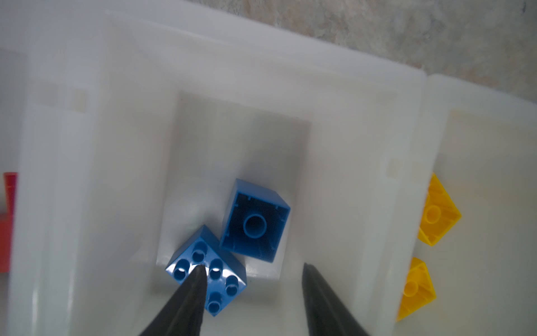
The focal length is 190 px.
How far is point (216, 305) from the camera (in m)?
0.134
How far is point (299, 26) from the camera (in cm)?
14.2
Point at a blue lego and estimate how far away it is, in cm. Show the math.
Location: (258, 210)
Endpoints: (225, 212), (282, 230)
Size in the image = sqrt((282 - 225)^2 + (230 - 212)^2) = 60 px
True size ≈ 3.5 cm
Depth = focal length * true size / size in the image = 190 * 3.5 / 60 = 11.1 cm
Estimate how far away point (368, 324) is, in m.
0.079
